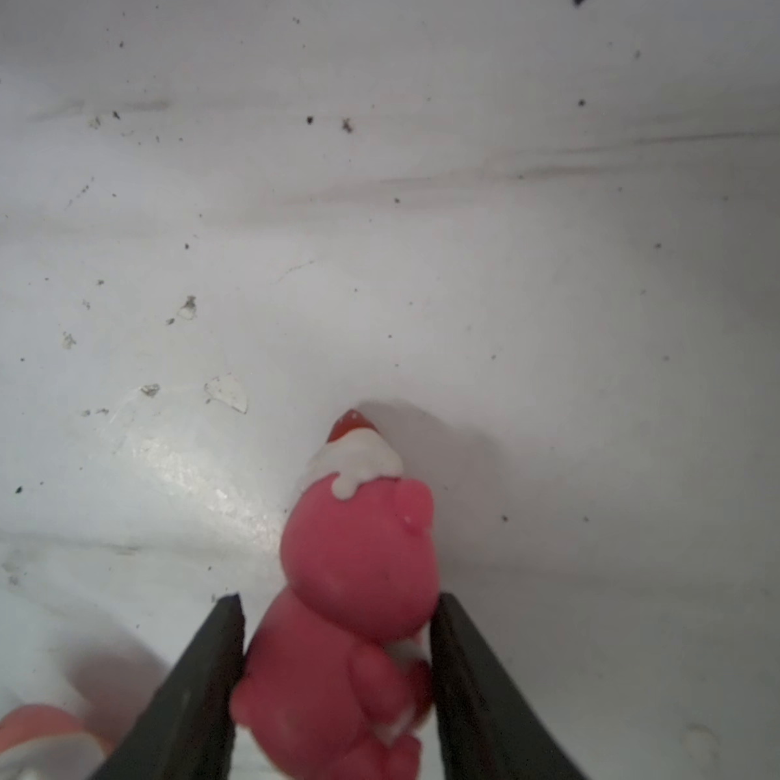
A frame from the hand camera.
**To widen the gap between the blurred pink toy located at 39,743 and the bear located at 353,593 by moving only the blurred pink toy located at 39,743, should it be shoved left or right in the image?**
left

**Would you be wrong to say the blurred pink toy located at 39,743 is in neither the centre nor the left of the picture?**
yes

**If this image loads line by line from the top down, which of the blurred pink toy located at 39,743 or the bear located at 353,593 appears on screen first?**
the bear

